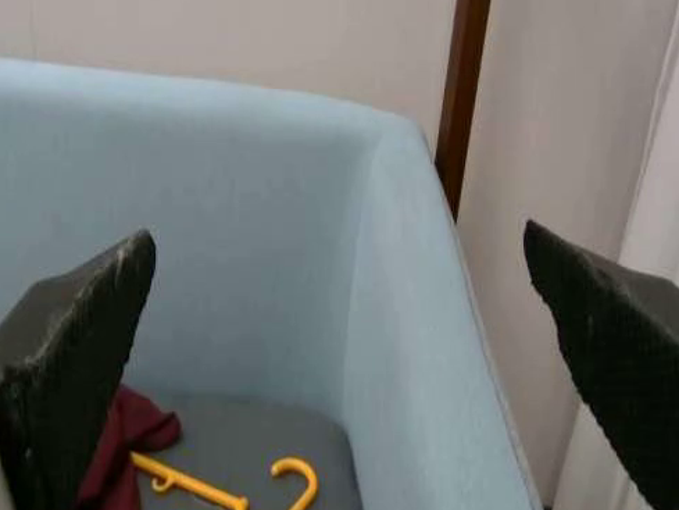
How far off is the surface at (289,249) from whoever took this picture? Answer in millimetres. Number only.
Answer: 718
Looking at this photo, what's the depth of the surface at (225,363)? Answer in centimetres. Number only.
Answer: 74.5
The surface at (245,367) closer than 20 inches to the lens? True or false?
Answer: False
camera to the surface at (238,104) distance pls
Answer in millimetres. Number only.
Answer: 695
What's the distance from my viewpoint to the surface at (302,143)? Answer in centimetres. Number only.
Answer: 69.2
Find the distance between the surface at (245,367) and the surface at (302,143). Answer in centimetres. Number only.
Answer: 29.3
